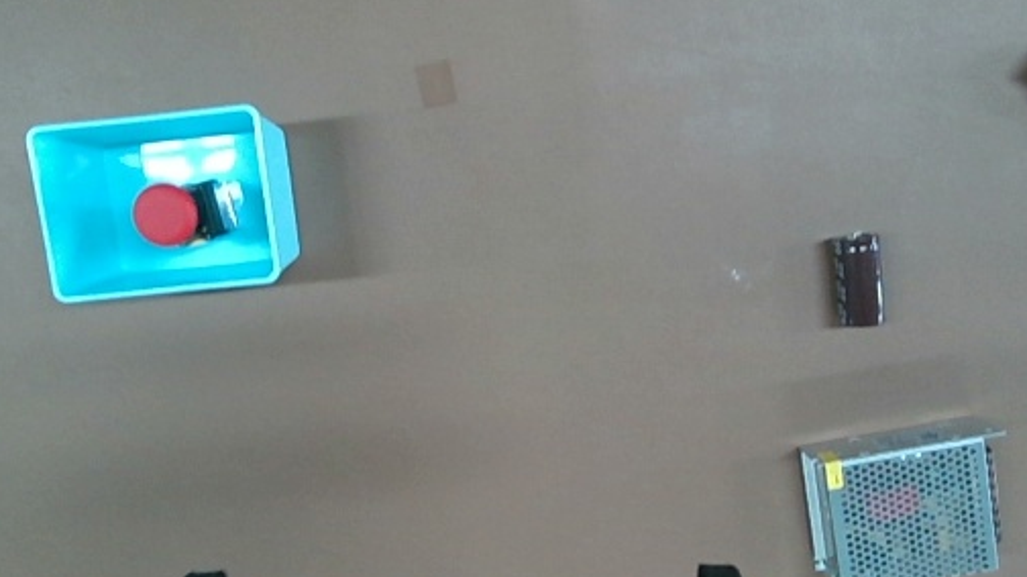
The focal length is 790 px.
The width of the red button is 1.5 inches.
